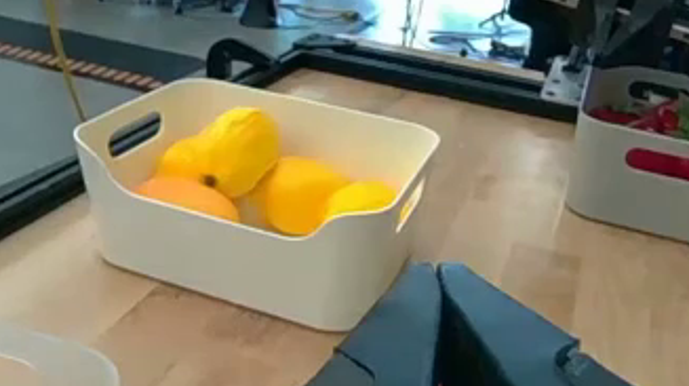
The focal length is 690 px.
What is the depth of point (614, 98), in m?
0.611
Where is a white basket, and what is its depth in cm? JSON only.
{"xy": [317, 277], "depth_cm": 36.2}
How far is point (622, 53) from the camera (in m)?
0.505
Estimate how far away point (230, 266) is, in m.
0.377
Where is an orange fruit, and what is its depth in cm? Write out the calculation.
Position in the image: (186, 193)
Edges: (146, 181), (237, 210)
Size in the image = sqrt((237 - 146)^2 + (210 - 181)^2) = 96 px
Actual size ≈ 5.6 cm
Depth = focal length * actual size / size in the image = 690 * 5.6 / 96 = 40.2 cm
